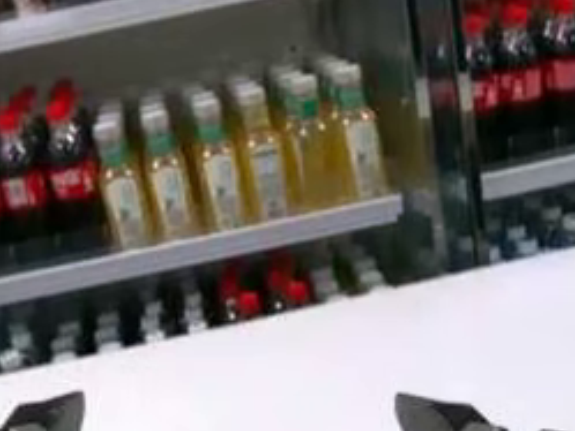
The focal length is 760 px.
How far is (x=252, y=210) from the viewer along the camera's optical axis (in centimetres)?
116.5

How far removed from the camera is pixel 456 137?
107.2 centimetres

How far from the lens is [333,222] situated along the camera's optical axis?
3.760ft

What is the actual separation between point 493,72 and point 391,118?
17.5 cm

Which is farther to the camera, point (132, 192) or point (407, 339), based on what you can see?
point (132, 192)

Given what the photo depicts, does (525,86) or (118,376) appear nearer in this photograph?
(118,376)

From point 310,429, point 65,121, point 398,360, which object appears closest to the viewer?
point 310,429

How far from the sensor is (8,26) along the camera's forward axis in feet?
3.365

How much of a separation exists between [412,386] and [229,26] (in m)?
1.019

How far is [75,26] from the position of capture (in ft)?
3.421

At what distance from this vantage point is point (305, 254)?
4.549 feet

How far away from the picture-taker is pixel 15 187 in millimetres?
1080

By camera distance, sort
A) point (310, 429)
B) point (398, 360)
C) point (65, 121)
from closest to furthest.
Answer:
point (310, 429) < point (398, 360) < point (65, 121)

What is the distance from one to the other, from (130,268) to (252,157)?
245 mm

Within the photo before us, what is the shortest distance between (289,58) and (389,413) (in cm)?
101.9

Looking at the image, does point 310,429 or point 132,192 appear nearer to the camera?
point 310,429

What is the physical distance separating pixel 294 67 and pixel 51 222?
0.465 m

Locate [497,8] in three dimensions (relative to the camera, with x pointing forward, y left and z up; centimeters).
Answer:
(125.2, -32.9, 33.1)

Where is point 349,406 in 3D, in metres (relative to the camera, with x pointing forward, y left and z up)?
(0.494, -0.038, -0.123)

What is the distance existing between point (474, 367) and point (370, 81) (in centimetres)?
75.2

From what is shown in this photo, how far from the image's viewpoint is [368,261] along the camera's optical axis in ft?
4.403

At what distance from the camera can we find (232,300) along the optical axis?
47.71 inches

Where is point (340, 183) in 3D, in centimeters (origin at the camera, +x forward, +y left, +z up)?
(118.0, -7.7, 4.9)
